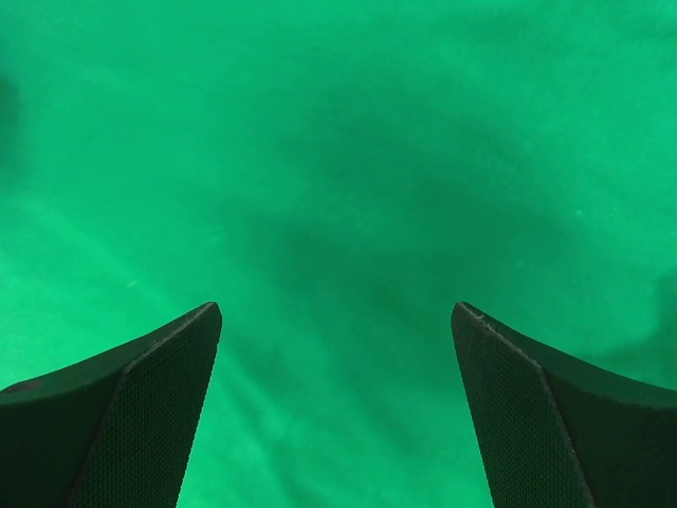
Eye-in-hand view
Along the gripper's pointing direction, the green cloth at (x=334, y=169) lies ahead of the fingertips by 2.7in.
